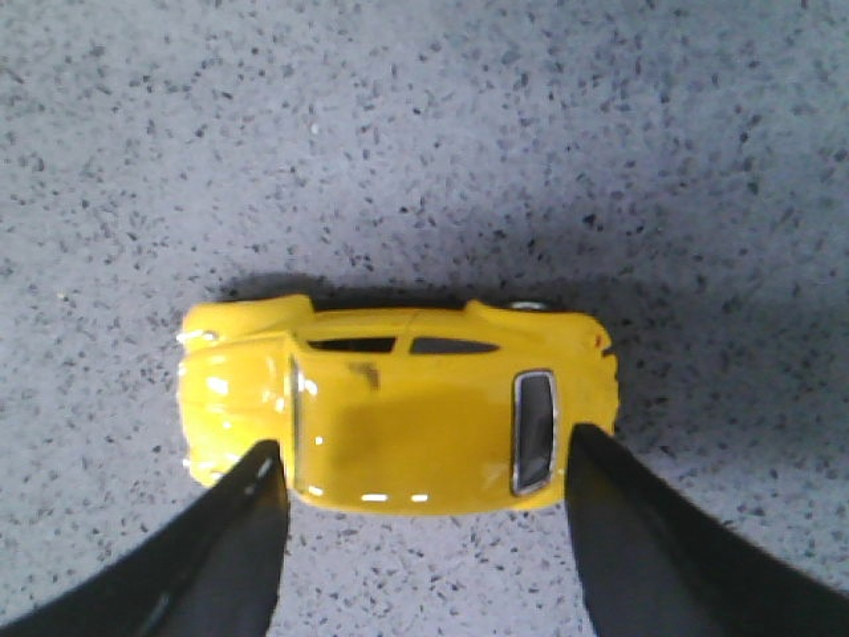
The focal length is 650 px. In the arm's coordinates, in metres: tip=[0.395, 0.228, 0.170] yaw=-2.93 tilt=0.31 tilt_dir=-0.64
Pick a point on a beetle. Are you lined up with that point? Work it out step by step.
Beetle: pixel (399, 405)
Spot straight below the gripper: (453, 449)
Gap right in the image: about -0.010 m
Gap up in the image: about 0.009 m
Image right, in the arm's axes = (cos(yaw), sin(yaw)) = (cos(-2.93), sin(-2.93)) = (-0.978, -0.210)
Image up, in the arm's axes = (-sin(yaw), cos(yaw)) = (0.210, -0.978)
Move = gap right * image right + gap up * image up = -0.010 * (-0.978, -0.210) + 0.009 * (0.210, -0.978) = (0.012, -0.007) m
Goal = tip + move = (0.395, 0.228) + (0.012, -0.007) = (0.407, 0.221) m
Length of the move = sqrt(0.012^2 + (-0.007)^2) = 0.014 m
Lined up (within 0.02 m)? 0.014 < 0.02, so yes
